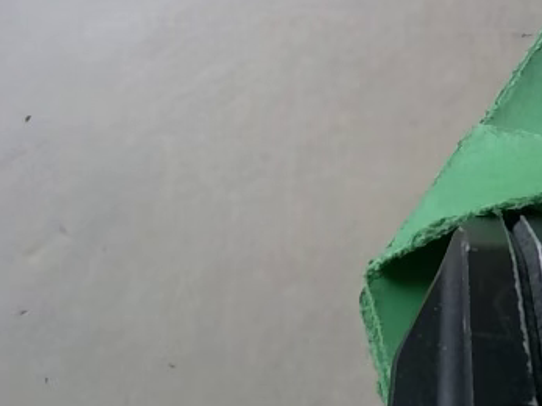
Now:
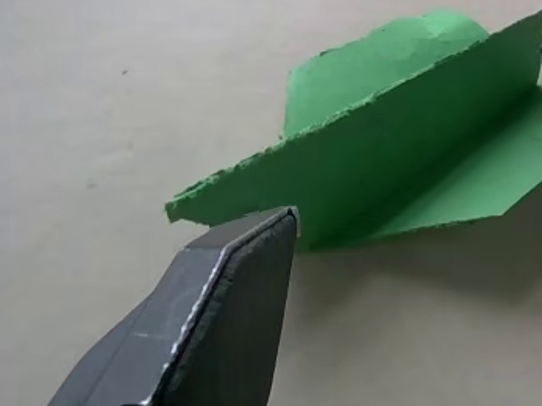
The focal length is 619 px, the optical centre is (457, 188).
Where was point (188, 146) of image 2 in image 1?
[132, 178]
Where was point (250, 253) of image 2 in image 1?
on the gripper
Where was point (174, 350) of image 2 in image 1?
on the gripper
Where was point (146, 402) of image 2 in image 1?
on the gripper
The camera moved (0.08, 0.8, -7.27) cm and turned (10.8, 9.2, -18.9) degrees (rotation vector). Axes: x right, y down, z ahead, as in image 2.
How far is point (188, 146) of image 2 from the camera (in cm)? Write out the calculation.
Same point in image 1: (132, 178)
Lens distortion: small
With the camera's turn undone = (132, 178) rotated by (-10.8, -9.2, 18.9) degrees = (-1, 165)
Disparity in x = -1 - 188 = -189 px
Pixels from centre = -1 - 457 = -458 px
Depth = (focal length * move right - pixels from centre * move ahead) / disparity = (619 * 0.08 - (-458) * (-7.27)) / (-189) = (49.52 - 3329.66) / (-189) = -3280.14 / (-189) = 17.4 cm
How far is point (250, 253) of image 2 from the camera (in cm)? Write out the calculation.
Same point in image 1: it moves with the camera, so can't triangulate
Estimated depth ~ 7.7 cm
